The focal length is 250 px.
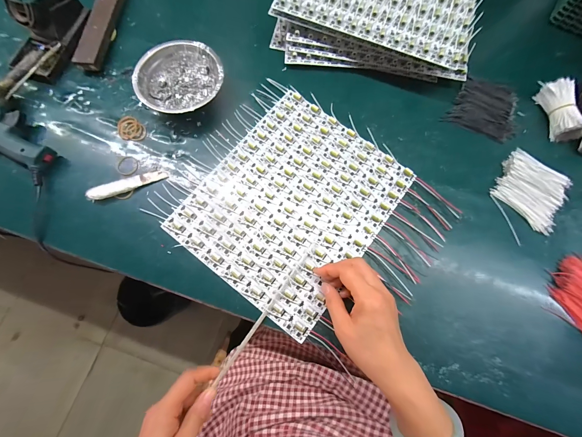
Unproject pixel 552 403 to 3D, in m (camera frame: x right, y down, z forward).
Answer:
(0.313, 0.221, 0.299)

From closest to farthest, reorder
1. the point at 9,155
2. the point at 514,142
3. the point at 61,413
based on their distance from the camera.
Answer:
the point at 9,155, the point at 514,142, the point at 61,413

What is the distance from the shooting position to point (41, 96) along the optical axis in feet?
1.327

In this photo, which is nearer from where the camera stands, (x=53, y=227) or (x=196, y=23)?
(x=53, y=227)

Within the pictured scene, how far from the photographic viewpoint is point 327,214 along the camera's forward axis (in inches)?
14.01

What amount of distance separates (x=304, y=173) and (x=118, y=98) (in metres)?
0.322

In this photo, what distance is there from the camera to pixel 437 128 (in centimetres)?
40.4

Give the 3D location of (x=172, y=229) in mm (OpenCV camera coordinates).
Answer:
(-163, 16, 343)

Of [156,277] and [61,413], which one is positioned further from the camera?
[61,413]

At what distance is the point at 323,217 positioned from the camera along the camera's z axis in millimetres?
355

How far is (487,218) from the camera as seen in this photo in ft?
1.200

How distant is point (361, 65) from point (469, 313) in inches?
15.93

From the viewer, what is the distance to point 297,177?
368 mm

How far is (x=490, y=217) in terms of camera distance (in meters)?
0.367

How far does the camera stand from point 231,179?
363 mm

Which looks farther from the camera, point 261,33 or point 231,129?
point 261,33

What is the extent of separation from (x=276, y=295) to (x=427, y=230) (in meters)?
0.229

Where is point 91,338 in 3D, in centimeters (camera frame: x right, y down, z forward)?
(-74.2, 44.4, 92.8)

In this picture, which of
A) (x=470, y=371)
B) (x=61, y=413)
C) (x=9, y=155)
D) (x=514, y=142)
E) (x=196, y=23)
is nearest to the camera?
(x=470, y=371)

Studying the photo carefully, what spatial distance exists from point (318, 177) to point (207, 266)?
0.654 feet

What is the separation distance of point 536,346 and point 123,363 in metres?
1.223

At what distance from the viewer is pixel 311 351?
0.399 meters

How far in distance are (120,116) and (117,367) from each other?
1003 millimetres
